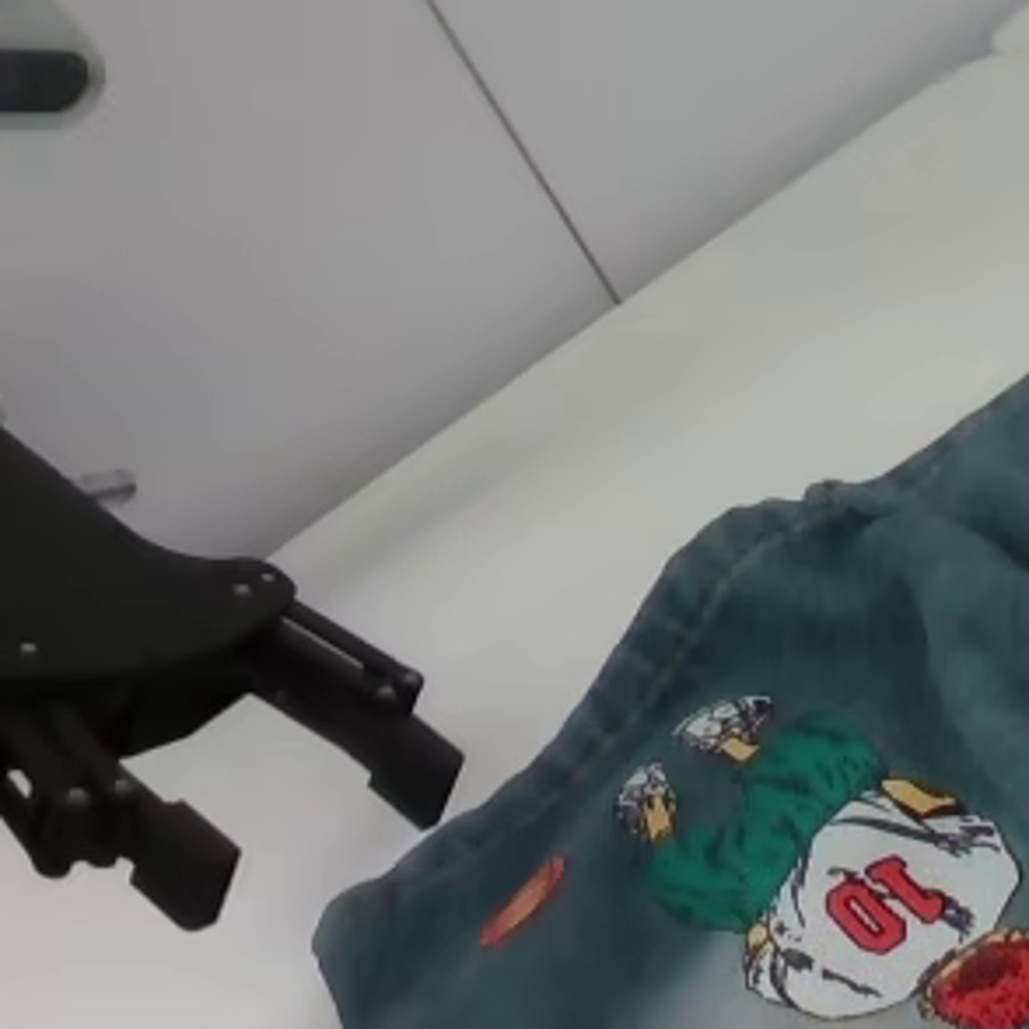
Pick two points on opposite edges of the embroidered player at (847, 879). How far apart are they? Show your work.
Physical size ≈ 5.8 cm
Opposite edges: (765, 999), (912, 786)
Apparent size = sqrt((912 - 765)^2 + (999 - 786)^2) = 259 px
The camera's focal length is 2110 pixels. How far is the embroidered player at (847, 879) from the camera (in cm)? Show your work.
Distance = focal length * physical size / apparent size = 2110 * 5.8 / 259 = 47.3 cm
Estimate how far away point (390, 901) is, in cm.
52.7
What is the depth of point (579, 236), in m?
0.898
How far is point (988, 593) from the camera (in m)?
0.485
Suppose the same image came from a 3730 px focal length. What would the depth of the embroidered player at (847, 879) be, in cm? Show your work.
Distance = focal length * physical size / apparent size = 3730 * 5.8 / 259 = 83.5 cm
